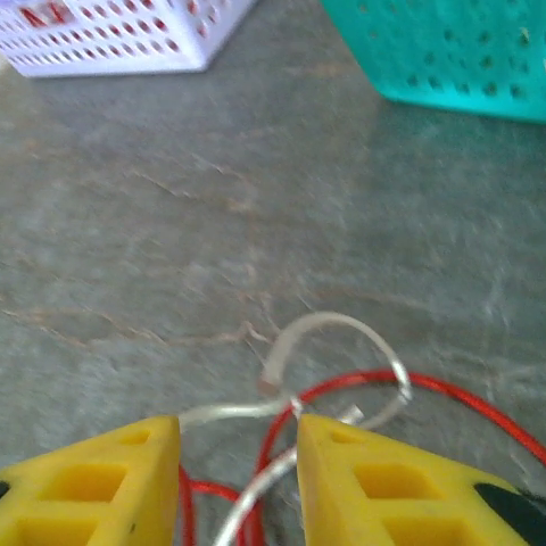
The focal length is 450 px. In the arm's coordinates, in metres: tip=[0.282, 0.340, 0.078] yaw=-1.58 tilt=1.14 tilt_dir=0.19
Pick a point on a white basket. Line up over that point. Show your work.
White basket: pixel (115, 36)
Spot straight below the gripper: (316, 489)
Gap right in the picture ≈ -0.097 m
Gap up in the picture ≈ 0.284 m
Picture right, in the arm's axes = (cos(yaw), sin(yaw)) = (cos(-1.58), sin(-1.58)) = (-0.009, -1.000)
Picture up, in the arm's axes = (-sin(yaw), cos(yaw)) = (1.000, -0.009)
Move = gap right * picture right + gap up * picture up = -0.097 * (-0.009, -1.000) + 0.284 * (1.000, -0.009) = (0.285, 0.094) m
New position = tip + move = (0.282, 0.340) + (0.285, 0.094) = (0.567, 0.434) m
Distance to move = sqrt(0.285^2 + 0.094^2) = 0.300 m
Lined up before moving (within 0.02 m)? 0.300 >= 0.02, so no
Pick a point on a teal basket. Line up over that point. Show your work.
Teal basket: pixel (518, 59)
Spot straight below the gripper: (316, 489)
Gap right in the picture ≈ 0.095 m
Gap up in the picture ≈ 0.116 m
Picture right, in the arm's axes = (cos(yaw), sin(yaw)) = (cos(-1.58), sin(-1.58)) = (-0.009, -1.000)
Picture up, in the arm's axes = (-sin(yaw), cos(yaw)) = (1.000, -0.009)
Move = gap right * picture right + gap up * picture up = 0.095 * (-0.009, -1.000) + 0.116 * (1.000, -0.009) = (0.115, -0.096) m
New position = tip + move = (0.282, 0.340) + (0.115, -0.096) = (0.397, 0.244) m
Distance to move = sqrt(0.115^2 + (-0.096)^2) = 0.150 m
Lined up before moving (within 0.02 m)? 0.150 >= 0.02, so no
